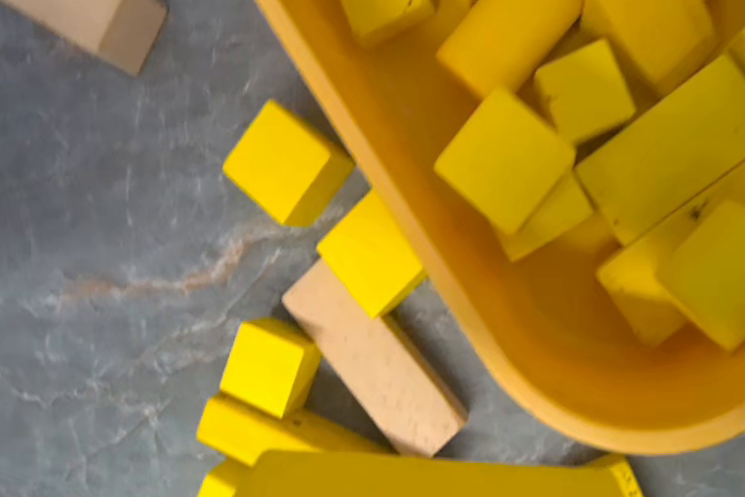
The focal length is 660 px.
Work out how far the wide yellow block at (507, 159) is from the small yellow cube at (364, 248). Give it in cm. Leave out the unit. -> 6.4
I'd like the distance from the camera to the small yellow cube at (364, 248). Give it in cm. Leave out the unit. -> 22.3
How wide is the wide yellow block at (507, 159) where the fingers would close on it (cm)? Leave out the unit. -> 2.9
